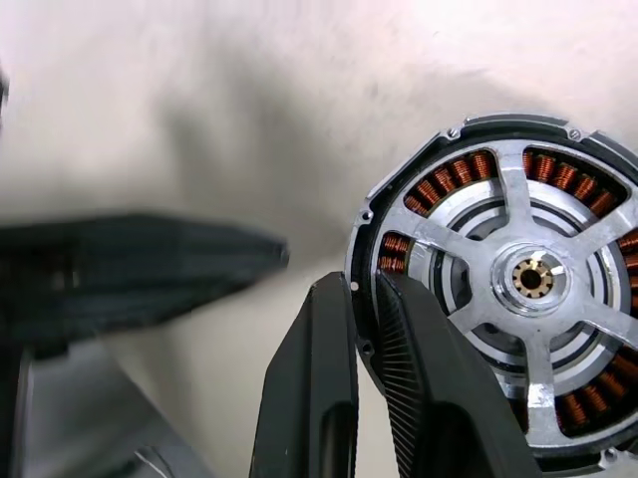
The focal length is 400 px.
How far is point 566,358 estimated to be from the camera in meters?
0.09

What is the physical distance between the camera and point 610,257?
9.0cm

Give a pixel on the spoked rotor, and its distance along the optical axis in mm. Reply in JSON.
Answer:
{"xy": [534, 279], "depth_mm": 89}

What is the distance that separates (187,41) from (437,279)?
0.15 metres

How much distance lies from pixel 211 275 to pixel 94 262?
0.03m

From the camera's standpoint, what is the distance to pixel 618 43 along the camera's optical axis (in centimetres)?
12.2

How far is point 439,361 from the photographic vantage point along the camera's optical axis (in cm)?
6.3

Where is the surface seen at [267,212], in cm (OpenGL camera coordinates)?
(-1.8, 1.0, -14.8)

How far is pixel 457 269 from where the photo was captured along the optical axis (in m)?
0.10

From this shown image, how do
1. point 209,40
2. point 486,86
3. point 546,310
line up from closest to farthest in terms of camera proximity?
point 546,310, point 486,86, point 209,40

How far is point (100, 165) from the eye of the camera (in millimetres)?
166

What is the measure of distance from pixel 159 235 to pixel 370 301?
0.05 m

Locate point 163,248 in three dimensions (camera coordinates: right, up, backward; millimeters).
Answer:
(-37, -2, -96)

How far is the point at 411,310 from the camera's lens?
74mm

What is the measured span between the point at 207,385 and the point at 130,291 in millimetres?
62

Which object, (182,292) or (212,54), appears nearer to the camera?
(182,292)

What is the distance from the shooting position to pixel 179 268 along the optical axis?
96 millimetres

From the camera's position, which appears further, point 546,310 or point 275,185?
point 275,185
